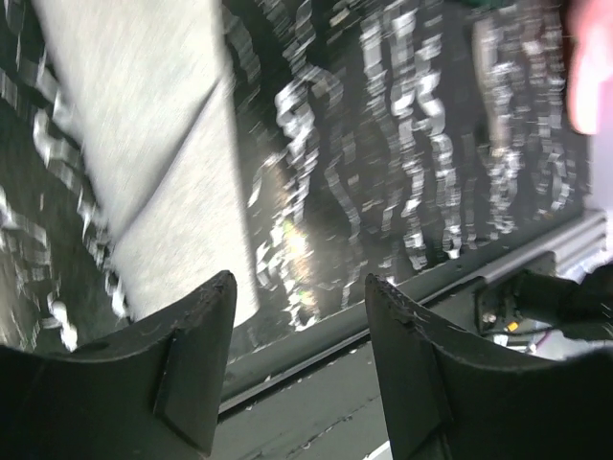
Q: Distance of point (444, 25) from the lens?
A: It's 39.6 centimeters away.
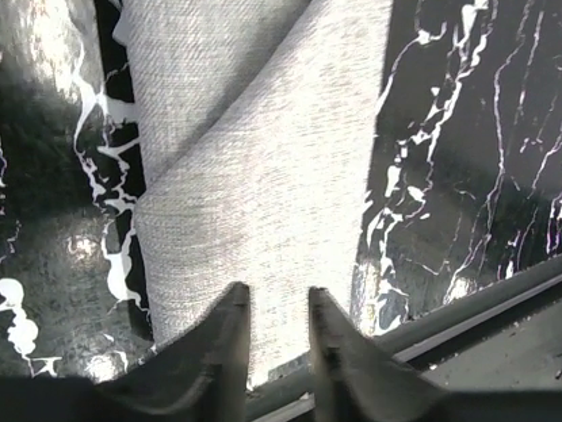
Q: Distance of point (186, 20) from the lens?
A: It's 13.8 centimeters away.
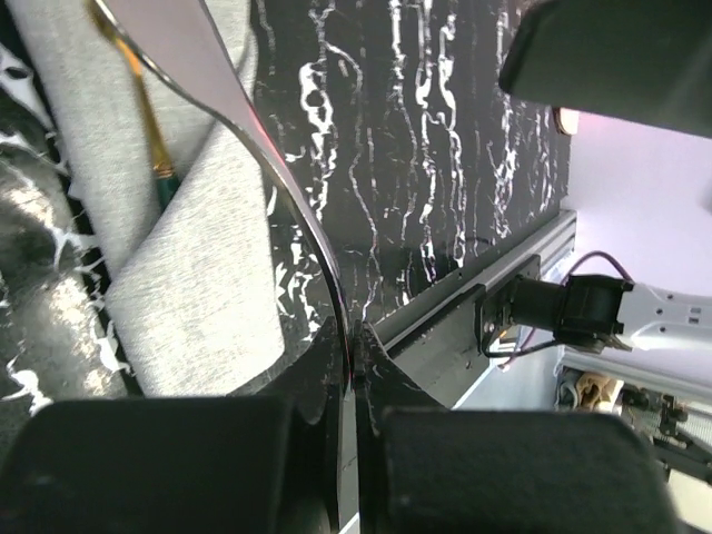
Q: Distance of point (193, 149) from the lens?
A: It's 20.4 centimeters away.
